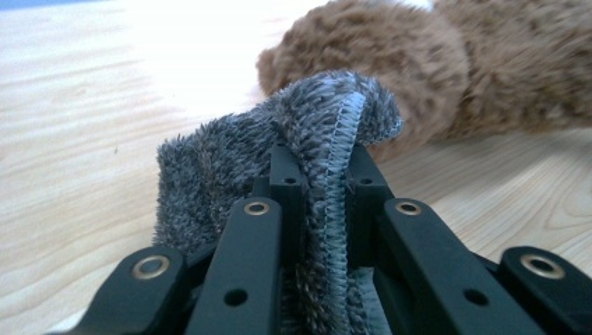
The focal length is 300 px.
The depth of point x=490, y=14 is 0.22 meters.
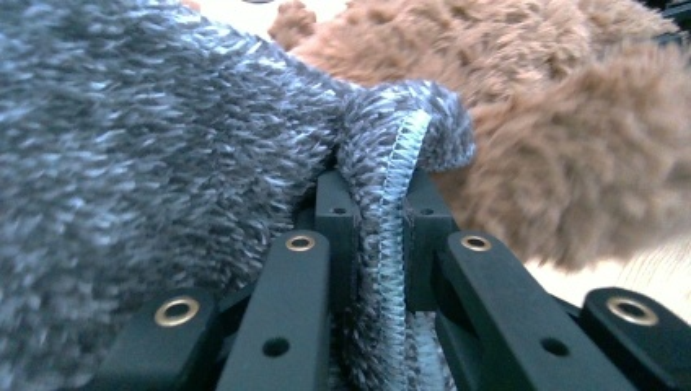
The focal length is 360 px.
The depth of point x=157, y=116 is 0.08 meters.
